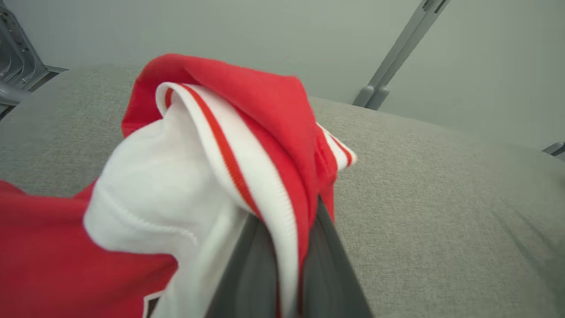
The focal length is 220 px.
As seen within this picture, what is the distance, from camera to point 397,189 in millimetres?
239

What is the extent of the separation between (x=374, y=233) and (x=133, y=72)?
0.33 meters

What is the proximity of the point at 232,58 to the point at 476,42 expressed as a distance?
0.64 metres

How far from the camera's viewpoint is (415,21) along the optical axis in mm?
490

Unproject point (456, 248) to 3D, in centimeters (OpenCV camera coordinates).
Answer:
(17.7, 9.9, 21.2)

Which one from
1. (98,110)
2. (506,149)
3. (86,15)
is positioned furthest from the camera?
(86,15)

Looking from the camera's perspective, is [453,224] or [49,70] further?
[49,70]

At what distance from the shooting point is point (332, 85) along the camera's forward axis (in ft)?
2.04

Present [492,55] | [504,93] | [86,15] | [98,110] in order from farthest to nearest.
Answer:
[504,93] > [492,55] > [86,15] > [98,110]

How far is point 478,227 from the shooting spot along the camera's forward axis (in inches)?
9.33

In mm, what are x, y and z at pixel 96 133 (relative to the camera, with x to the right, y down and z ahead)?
(-174, -17, 194)

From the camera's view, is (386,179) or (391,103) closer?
(386,179)

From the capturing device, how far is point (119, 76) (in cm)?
25.2

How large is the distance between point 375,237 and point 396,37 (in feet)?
1.70

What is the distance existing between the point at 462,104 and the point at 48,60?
1249 mm

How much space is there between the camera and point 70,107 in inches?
8.21

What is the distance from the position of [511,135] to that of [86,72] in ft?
4.17

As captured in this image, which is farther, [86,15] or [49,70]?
[49,70]

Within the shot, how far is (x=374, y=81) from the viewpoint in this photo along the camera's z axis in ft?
2.01

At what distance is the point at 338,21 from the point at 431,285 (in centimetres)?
51.7

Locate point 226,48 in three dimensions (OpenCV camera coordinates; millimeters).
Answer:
(-142, -261, 536)

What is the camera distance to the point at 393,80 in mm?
627

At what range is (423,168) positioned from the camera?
27.4 cm
